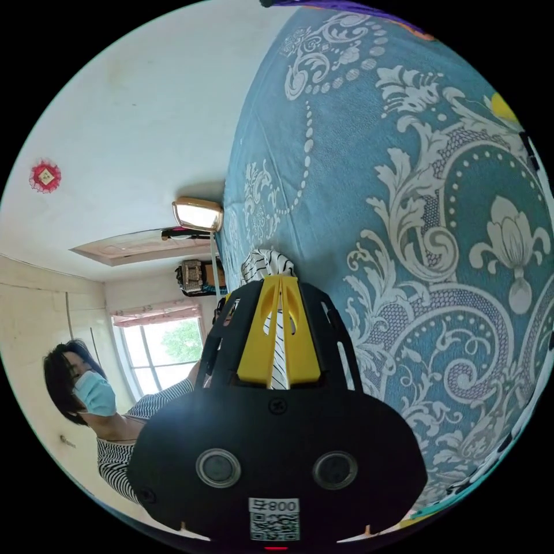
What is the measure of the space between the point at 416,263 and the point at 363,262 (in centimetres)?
7.4

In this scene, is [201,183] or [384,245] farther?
[201,183]

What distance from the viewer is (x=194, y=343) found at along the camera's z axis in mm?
4720

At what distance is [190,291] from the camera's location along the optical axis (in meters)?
3.59

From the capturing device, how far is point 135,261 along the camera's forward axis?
2.72m

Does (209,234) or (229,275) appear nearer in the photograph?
(229,275)

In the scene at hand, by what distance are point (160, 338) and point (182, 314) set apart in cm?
125.6

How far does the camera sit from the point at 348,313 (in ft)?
0.76

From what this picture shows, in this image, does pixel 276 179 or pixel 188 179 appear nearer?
pixel 276 179

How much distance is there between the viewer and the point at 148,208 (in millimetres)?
1234

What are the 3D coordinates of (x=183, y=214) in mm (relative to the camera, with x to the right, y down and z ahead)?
(-1025, -718, 1475)

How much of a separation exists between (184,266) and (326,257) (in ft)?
13.31

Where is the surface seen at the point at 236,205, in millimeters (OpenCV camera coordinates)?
(-262, -465, 905)

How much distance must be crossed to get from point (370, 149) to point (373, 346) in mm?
254

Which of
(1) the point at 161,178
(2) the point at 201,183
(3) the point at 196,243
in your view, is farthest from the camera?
(3) the point at 196,243

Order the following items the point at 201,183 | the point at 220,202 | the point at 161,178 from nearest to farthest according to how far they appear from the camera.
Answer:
the point at 161,178 < the point at 201,183 < the point at 220,202

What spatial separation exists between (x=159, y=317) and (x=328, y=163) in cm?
557.6

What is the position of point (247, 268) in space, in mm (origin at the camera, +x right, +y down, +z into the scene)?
(-158, -67, 797)

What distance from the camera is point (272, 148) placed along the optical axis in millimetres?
378

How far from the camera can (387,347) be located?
0.17 m

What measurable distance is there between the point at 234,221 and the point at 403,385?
1148 millimetres

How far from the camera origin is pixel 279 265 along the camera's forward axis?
0.40 m

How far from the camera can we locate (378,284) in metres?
0.18
